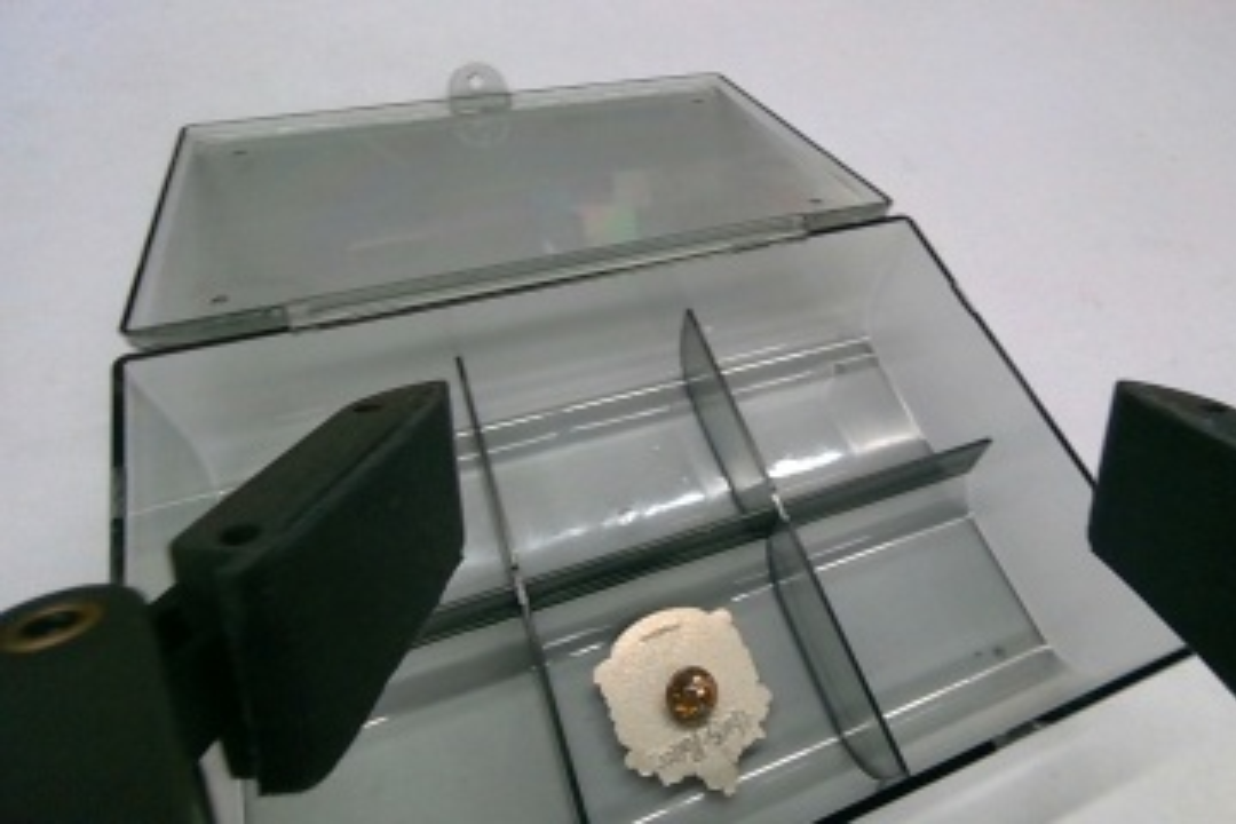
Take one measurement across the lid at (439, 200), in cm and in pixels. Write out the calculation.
Physical size ≈ 18.1 cm
Endpoints: (154, 239), (817, 149)
Size in pixels = √((817 − 154)² + (239 − 149)²) = 669 px
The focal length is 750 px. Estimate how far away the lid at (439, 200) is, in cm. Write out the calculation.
Depth = focal length × physical size ÷ size in pixels = 750 × 18.1 ÷ 669 = 20.3 cm
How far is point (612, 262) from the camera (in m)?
0.175
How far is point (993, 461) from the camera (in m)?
0.187
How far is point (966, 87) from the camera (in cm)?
31.5
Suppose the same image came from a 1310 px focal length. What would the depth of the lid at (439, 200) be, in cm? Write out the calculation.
Depth = focal length × physical size ÷ size in pixels = 1310 × 18.1 ÷ 669 = 35.4 cm
